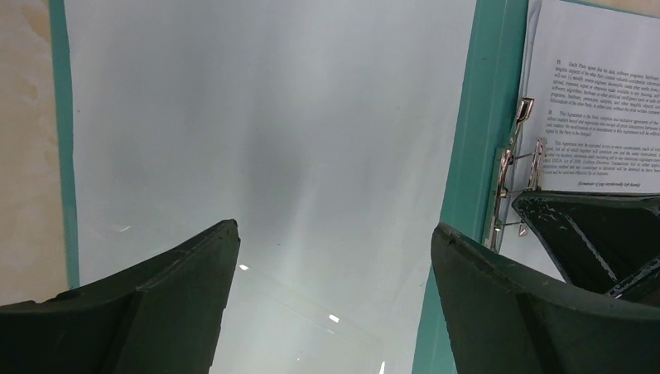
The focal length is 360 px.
- Which is further into the scene, point x=10, y=193 or point x=286, y=315?
= point x=286, y=315
- Report the point-to-point distance between point x=286, y=315 and the glossy white leaf located at x=265, y=111. Use millimeters. Just the number.
= 127
- Which would the camera see as farther away: point x=513, y=173 or the glossy white leaf located at x=265, y=111?
= point x=513, y=173
